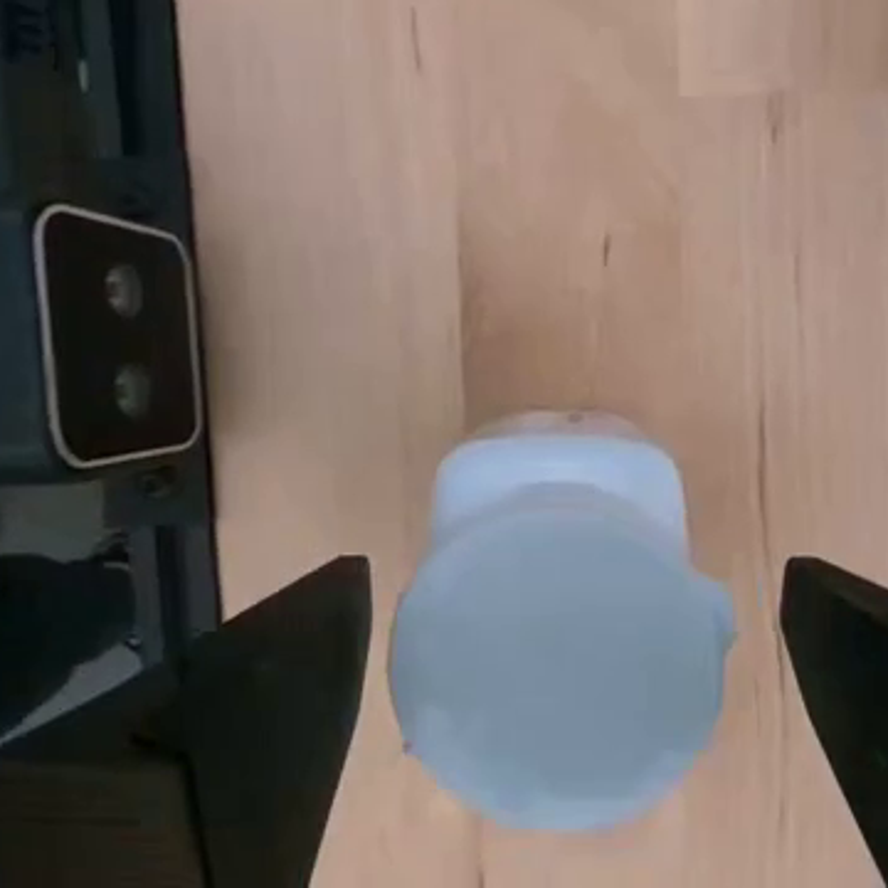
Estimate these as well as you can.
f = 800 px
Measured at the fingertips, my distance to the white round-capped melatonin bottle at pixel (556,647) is 0.8 inches.
